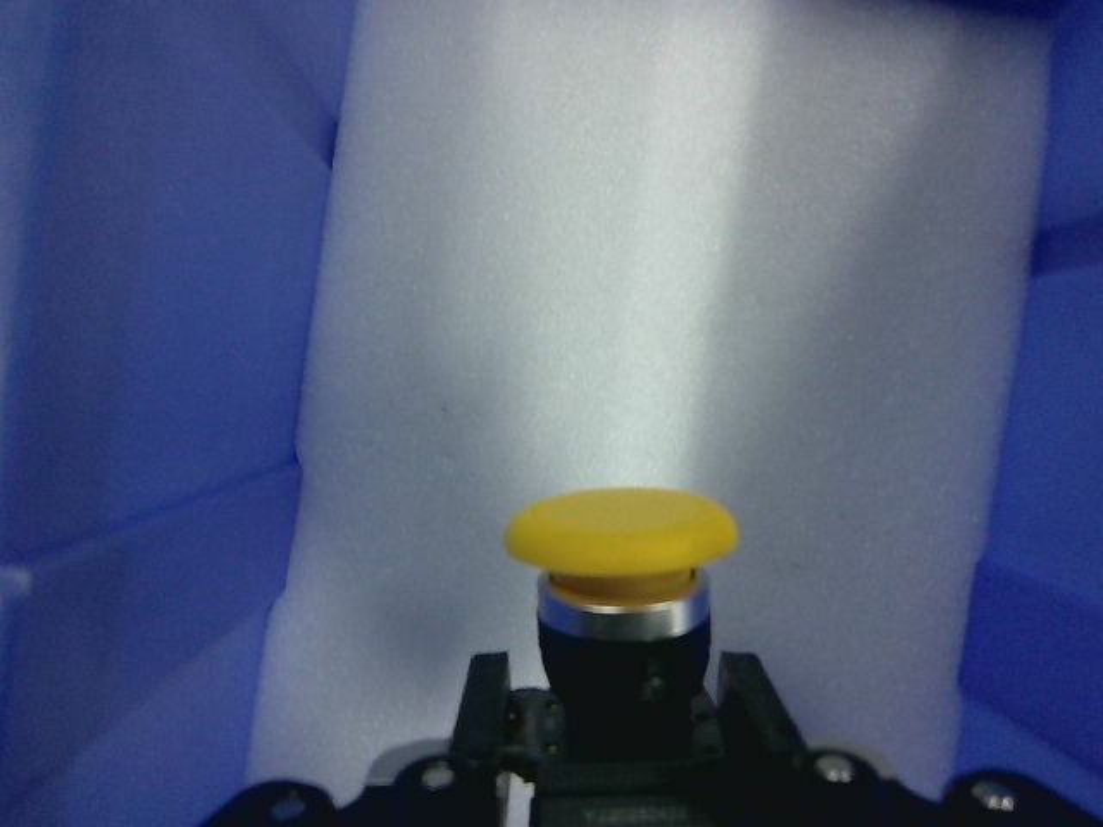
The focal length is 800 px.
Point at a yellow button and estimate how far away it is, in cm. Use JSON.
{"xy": [604, 533], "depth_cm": 14.3}
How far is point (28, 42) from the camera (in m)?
0.086
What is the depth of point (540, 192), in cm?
19.7
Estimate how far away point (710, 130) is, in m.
0.199
